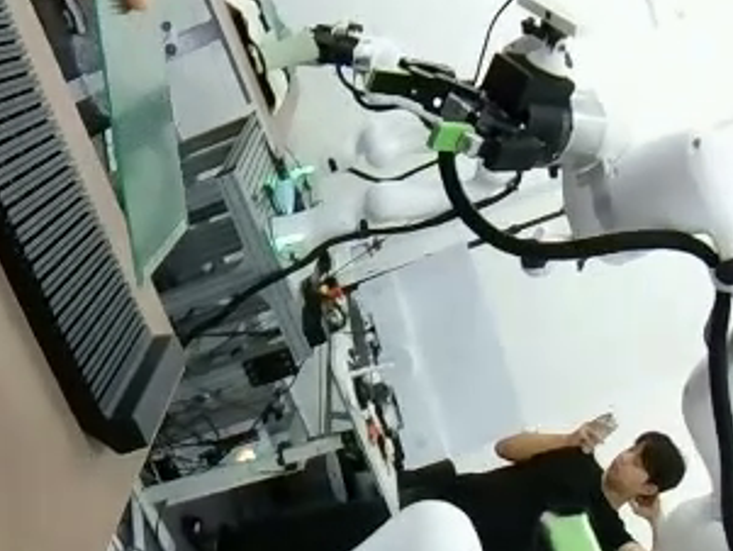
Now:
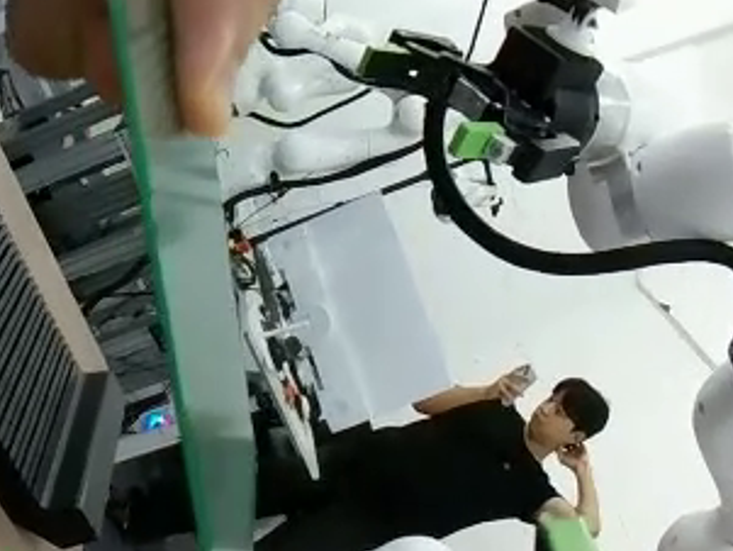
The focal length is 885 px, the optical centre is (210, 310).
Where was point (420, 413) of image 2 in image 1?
[502, 458]
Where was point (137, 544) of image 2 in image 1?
out of view
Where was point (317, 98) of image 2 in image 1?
[412, 155]
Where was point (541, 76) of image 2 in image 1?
[515, 91]
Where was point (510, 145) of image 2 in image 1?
[478, 140]
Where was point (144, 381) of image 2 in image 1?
[236, 418]
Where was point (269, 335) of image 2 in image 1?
[354, 374]
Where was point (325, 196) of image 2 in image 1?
[412, 246]
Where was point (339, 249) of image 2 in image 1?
[426, 298]
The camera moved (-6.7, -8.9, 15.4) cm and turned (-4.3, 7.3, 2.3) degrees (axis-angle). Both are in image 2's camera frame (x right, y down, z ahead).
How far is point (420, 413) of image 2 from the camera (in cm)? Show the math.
Same point in image 1: (502, 458)
Lens distortion: too large to triangulate
Depth by eye: about 273.2 cm
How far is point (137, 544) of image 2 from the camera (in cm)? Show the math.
Same point in image 1: out of view, so can't triangulate
Depth by eye: about 320.0 cm
